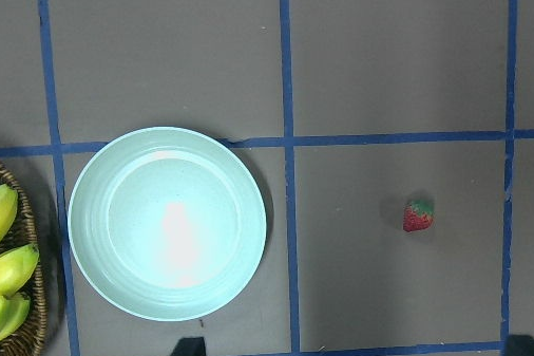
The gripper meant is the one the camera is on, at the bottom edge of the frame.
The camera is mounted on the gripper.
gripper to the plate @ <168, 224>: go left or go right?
left
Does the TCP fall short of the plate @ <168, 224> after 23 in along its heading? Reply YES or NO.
NO
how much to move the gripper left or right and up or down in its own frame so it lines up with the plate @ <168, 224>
left: 6.9 in and down: 1.3 in
